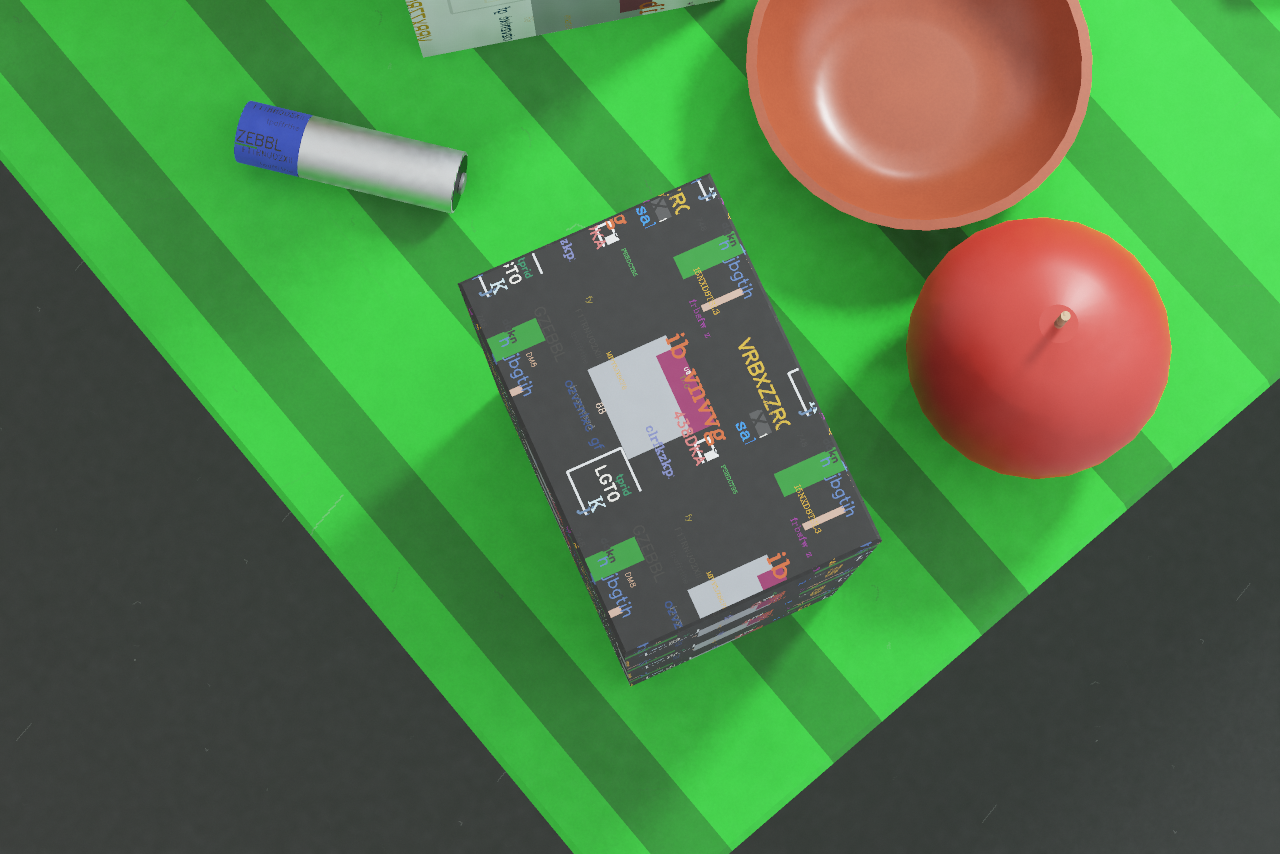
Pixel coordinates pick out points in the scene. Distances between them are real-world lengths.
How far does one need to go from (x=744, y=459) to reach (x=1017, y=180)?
0.179m

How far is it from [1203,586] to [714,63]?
0.688m

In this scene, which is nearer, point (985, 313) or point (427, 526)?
point (985, 313)

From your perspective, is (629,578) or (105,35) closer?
(629,578)

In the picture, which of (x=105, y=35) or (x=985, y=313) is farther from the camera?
(x=105, y=35)

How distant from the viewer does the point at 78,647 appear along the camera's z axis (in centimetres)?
127.0

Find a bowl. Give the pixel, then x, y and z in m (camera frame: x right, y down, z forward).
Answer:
(920, 101), at (0.082, -0.095, 0.673)

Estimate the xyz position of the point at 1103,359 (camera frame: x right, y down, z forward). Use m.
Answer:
(0.121, -0.018, 0.600)

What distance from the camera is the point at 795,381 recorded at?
20.39 inches

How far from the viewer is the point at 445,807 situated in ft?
4.117

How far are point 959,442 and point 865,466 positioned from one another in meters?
0.044

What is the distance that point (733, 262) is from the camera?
1.714 ft

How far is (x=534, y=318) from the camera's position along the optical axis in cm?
52.1

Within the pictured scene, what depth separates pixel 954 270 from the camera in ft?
2.023

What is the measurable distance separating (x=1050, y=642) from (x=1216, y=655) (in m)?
0.091

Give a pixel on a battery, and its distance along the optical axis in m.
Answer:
[350, 156], 0.657 m

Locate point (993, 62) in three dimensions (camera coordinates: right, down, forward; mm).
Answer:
(104, -107, 675)

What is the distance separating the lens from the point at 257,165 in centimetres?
66.5

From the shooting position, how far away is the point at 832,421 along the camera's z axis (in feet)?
2.173
